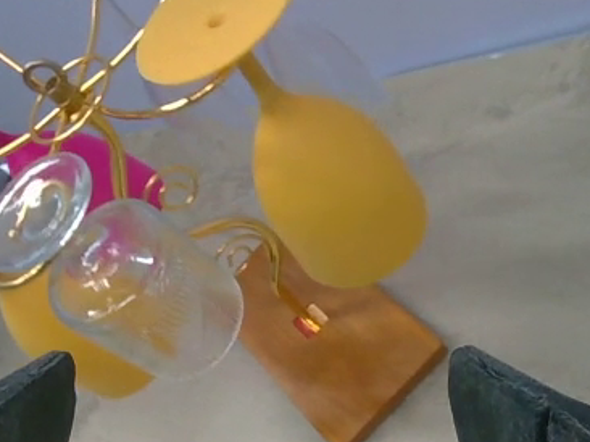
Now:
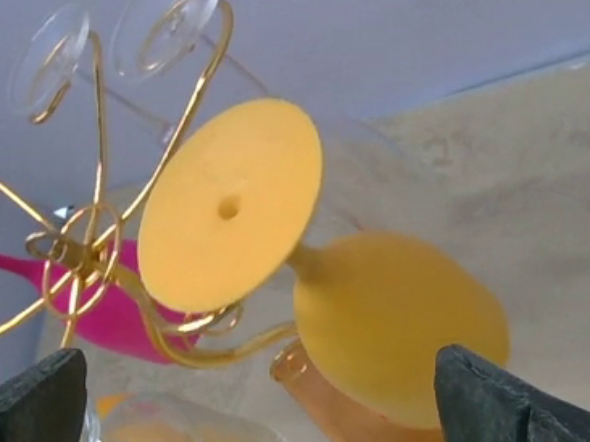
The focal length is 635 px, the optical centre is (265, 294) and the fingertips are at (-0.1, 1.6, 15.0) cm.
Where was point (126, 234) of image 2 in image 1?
[110, 88]
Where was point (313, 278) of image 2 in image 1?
[274, 110]
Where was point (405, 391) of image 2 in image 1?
[335, 251]
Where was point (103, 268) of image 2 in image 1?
[88, 106]
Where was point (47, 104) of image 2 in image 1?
out of view
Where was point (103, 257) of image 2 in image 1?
[89, 99]
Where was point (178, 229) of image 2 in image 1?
[173, 36]
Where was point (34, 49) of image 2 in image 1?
out of view
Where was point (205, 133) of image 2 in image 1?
out of view
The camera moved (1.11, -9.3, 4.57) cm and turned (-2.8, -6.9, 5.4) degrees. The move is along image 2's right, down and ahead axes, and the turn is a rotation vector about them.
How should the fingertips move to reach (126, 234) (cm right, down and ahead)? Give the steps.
Match in image 1: (110, 88)
Lens distortion: small
Corrected for the turn = (110, 88) rotated by (2.8, 6.9, -5.4) degrees = (167, 70)
Parallax in y = 70 - 234 = -164 px
Pixels from centre = 70 - 294 = -224 px
Depth = (focal length * move down - pixels from centre * move ahead) / parallax = (635 * (-9.3) - (-224) * 4.57) / (-164) = (-5905.5 - (-1023.68)) / (-164) = -4881.82 / (-164) = 29.8 cm
Right of the camera = (x - centre x) * depth / focal length = (126 - 265) * 29.8 / 635 = -6.5 cm
Down from the camera = (y - centre y) * depth / focal length = (234 - 294) * 29.8 / 635 = -2.8 cm
Offset = (right, down, depth) - fingertips = (-6.5, -2.8, 29.8) - (-0.1, 1.6, 15.0) = (-6.4, -4.4, 14.8) cm
Would closing now pinch that exact spot? no
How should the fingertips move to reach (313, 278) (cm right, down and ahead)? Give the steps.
Match in image 1: (274, 110)
Lens distortion: small
Corrected for the turn = (274, 110) rotated by (2.8, 6.9, -5.4) degrees = (332, 71)
Parallax in y = 71 - 278 = -207 px
Pixels from centre = 71 - 294 = -223 px
Depth = (focal length * move down - pixels from centre * move ahead) / parallax = (635 * (-9.3) - (-223) * 4.57) / (-207) = (-5905.5 - (-1019.11)) / (-207) = -4886.39 / (-207) = 23.6 cm
Right of the camera = (x - centre x) * depth / focal length = (313 - 265) * 23.6 / 635 = 1.8 cm
Down from the camera = (y - centre y) * depth / focal length = (278 - 294) * 23.6 / 635 = -0.6 cm
Offset = (right, down, depth) - fingertips = (1.8, -0.6, 23.6) - (-0.1, 1.6, 15.0) = (1.9, -2.2, 8.6) cm
Would closing now pinch that exact spot? no
